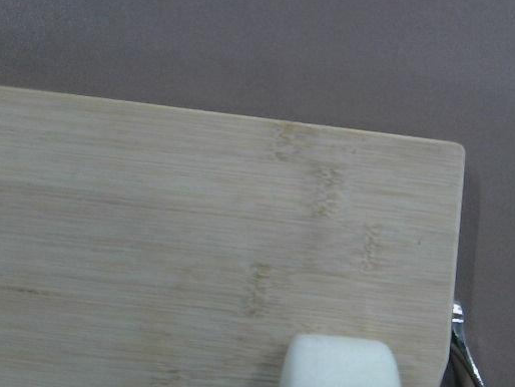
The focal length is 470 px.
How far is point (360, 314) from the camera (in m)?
0.169
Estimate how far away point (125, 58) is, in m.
0.193
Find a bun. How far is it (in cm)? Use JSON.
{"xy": [340, 372], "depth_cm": 13.9}
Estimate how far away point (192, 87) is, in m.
0.192
